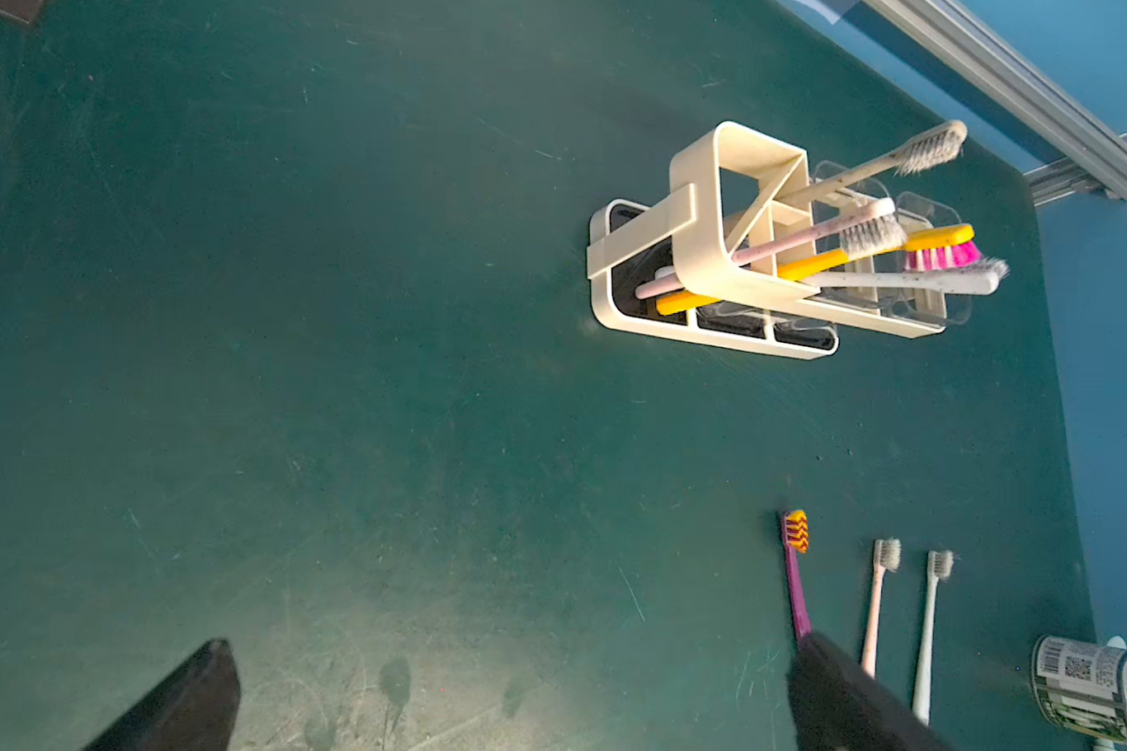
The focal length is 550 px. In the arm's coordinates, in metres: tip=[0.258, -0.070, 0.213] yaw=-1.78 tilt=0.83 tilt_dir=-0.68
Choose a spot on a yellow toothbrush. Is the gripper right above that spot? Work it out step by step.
Yellow toothbrush: at (822, 263)
Spot straight below the gripper: (328, 543)
Offset right in the image ~ 0.194 m
Offset up in the image ~ 0.120 m
Image right, in the arm's axes = (cos(yaw), sin(yaw)) = (cos(-1.78), sin(-1.78)) = (-0.208, -0.978)
Image up, in the arm's axes = (-sin(yaw), cos(yaw)) = (0.978, -0.208)
Move = offset right * image right + offset up * image up = 0.194 * (-0.208, -0.978) + 0.120 * (0.978, -0.208) = (0.077, -0.215) m
Goal = tip + move = (0.258, -0.070) + (0.077, -0.215) = (0.335, -0.285) m
Length of the move = sqrt(0.077**2 + (-0.215)**2) = 0.228 m
Lined up (within 0.02 m)? 0.228 >= 0.02, so no
